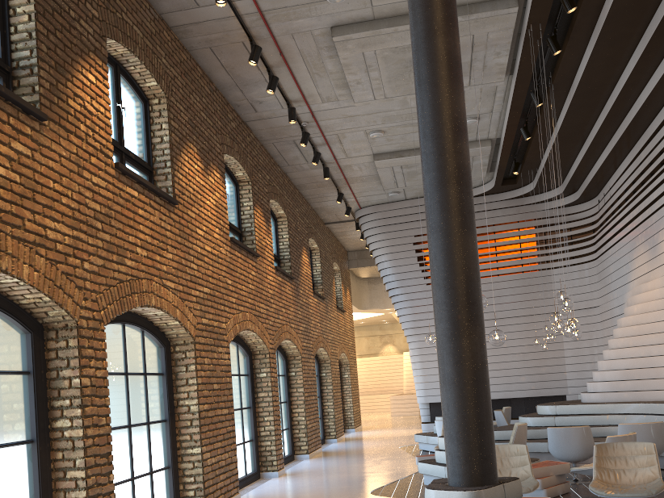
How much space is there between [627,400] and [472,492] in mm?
7680

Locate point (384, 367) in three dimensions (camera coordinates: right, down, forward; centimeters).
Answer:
(275, 613, 3654)

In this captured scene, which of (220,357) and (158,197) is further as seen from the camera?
(220,357)

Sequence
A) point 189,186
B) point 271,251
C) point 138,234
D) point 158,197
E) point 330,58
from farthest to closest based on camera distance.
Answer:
point 271,251 > point 330,58 > point 189,186 > point 158,197 > point 138,234

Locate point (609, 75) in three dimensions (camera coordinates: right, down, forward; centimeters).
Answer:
(407, -251, 1103)

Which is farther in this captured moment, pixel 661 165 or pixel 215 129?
pixel 661 165

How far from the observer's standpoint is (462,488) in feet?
16.4

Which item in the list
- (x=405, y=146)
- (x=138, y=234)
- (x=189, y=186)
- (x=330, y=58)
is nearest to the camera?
(x=138, y=234)

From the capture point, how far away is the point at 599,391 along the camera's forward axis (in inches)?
475

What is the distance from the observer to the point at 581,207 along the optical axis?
17.4 meters

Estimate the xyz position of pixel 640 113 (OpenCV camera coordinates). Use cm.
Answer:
(480, -208, 1164)

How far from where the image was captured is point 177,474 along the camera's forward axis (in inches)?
331

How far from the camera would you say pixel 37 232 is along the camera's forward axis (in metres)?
5.57

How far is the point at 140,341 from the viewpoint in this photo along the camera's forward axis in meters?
8.05

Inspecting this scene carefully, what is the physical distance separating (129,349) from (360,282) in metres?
23.6

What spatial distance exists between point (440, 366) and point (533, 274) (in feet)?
41.8

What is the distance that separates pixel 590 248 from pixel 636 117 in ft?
17.5

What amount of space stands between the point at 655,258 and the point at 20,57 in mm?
9958

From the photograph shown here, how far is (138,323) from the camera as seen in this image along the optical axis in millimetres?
7937

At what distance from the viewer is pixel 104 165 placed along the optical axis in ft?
22.7

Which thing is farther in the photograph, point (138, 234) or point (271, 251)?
point (271, 251)

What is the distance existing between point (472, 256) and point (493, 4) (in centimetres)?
508

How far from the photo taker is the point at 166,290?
26.5ft
